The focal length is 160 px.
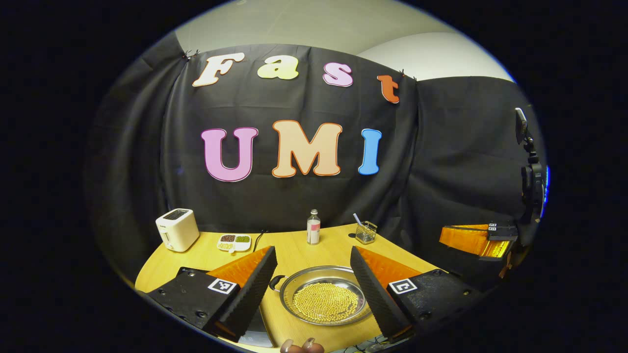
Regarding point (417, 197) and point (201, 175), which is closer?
point (201, 175)

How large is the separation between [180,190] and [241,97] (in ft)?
2.135

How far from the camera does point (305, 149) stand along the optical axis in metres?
0.719

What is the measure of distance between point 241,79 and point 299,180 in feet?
2.304

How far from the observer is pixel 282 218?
770 mm

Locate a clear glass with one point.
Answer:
(366, 232)

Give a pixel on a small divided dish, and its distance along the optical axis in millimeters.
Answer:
(234, 241), 575 millimeters

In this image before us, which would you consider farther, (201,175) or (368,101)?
(368,101)

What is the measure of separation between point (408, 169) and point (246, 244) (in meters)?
1.013

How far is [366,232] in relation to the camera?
2.140 feet

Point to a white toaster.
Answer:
[175, 229]

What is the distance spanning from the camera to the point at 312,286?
1.164 ft

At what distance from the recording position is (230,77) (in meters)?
0.582

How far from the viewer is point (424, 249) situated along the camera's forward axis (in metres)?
0.746

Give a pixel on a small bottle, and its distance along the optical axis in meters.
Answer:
(313, 227), 0.641 meters

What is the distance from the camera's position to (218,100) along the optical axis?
600 mm

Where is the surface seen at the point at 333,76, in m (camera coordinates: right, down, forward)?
(0.104, -0.644, 0.674)

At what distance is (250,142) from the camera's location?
26.12 inches

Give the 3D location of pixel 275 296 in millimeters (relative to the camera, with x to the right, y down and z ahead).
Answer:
(-112, 382, 323)

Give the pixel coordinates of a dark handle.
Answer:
[274,283]

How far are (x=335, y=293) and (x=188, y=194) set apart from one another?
33.54 inches

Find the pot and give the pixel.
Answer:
(326,302)
